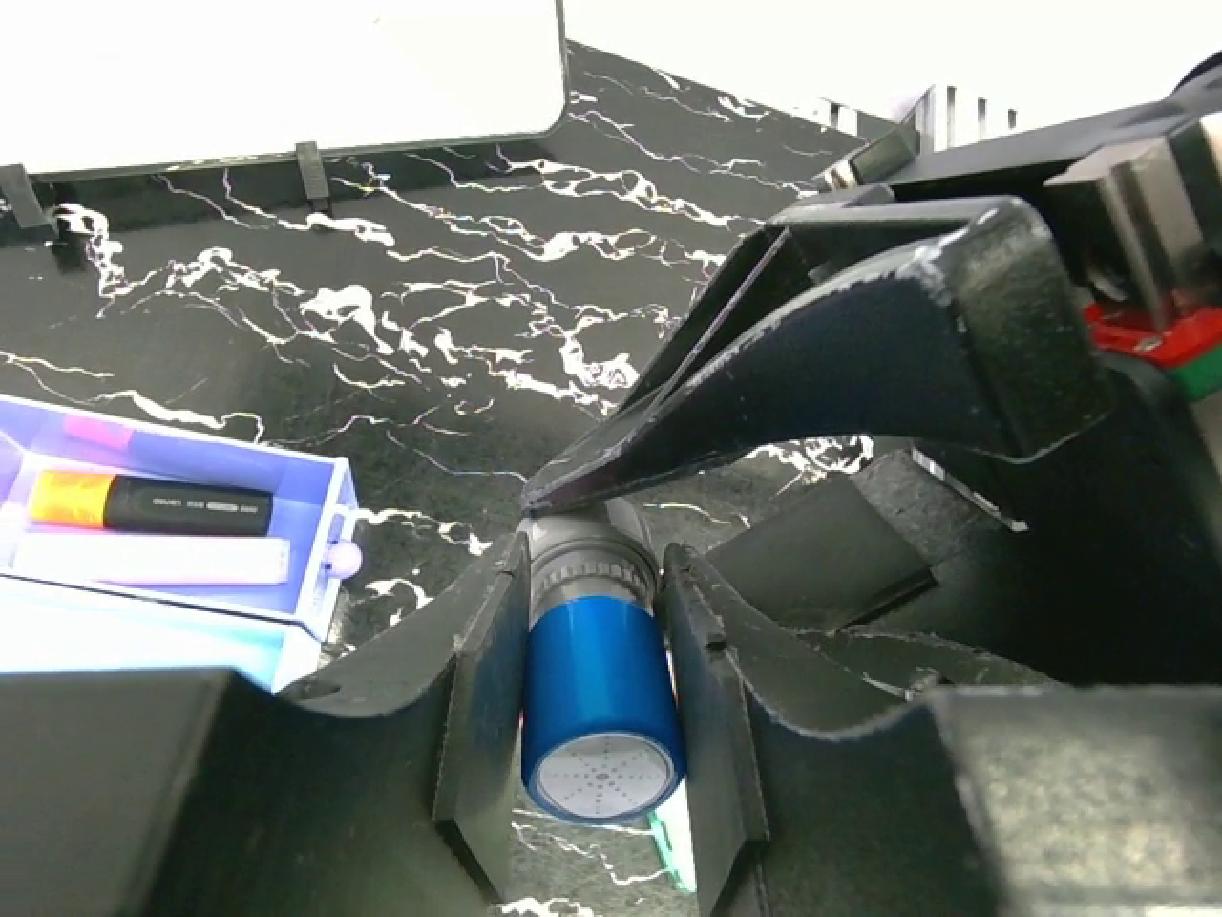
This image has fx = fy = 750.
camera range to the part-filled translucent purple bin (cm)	32
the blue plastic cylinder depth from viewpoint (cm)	12
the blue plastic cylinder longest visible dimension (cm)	4
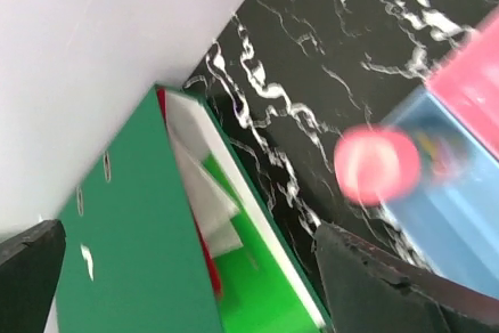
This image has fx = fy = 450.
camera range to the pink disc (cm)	25
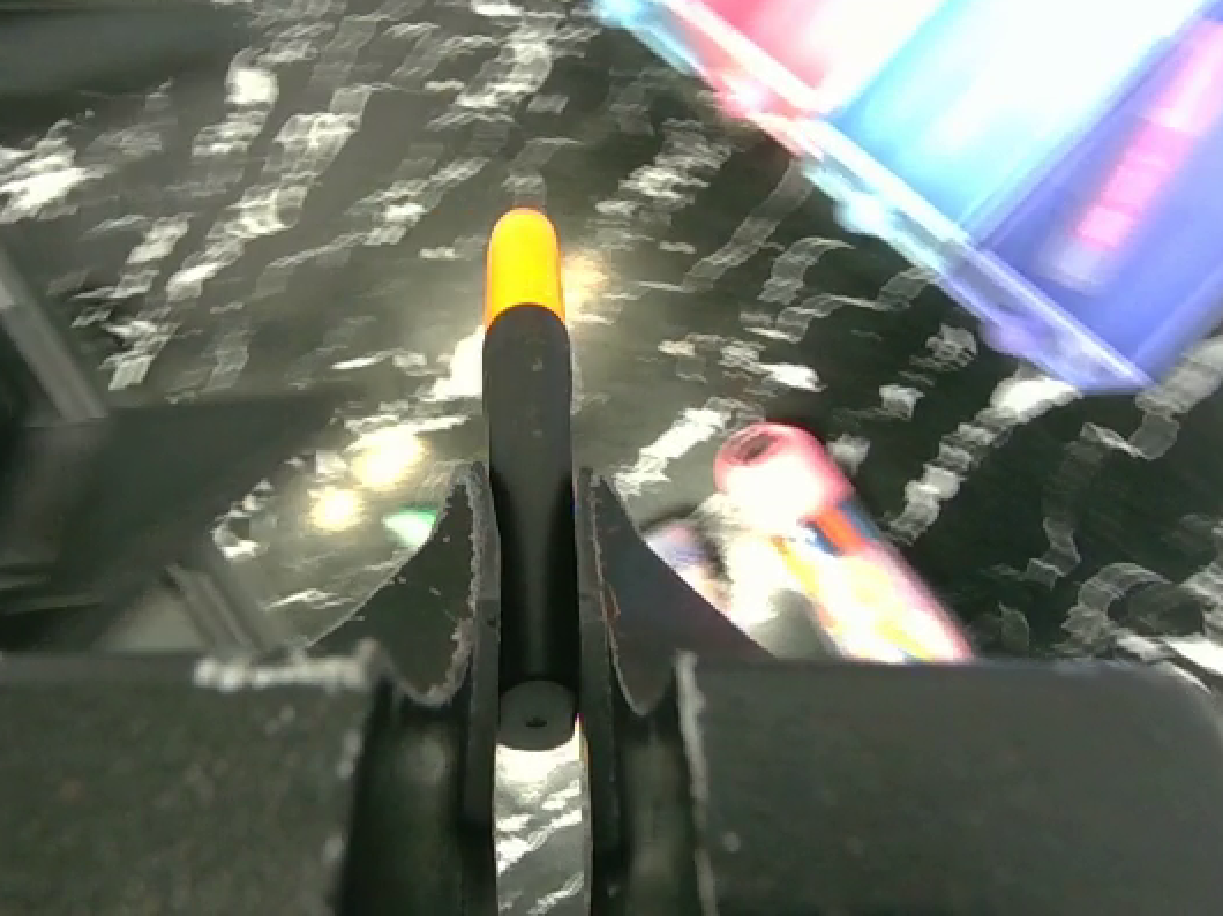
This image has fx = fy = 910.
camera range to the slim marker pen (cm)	14
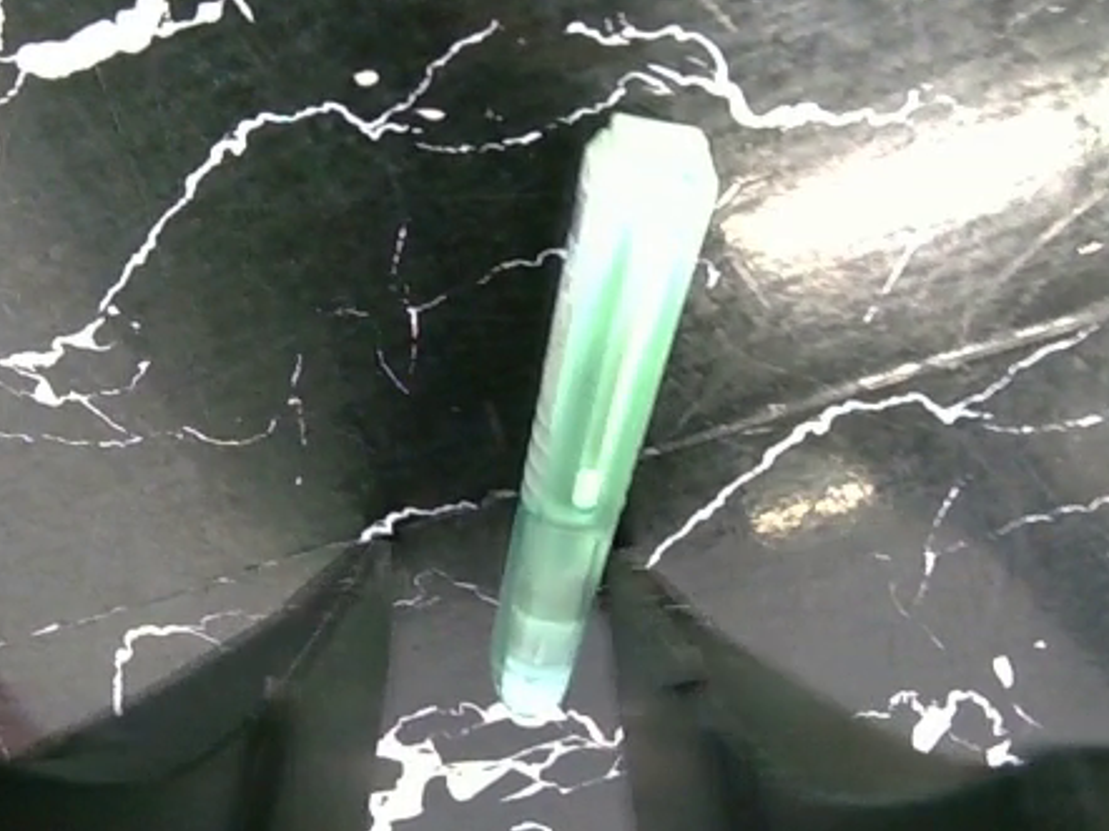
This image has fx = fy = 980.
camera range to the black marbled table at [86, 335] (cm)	14
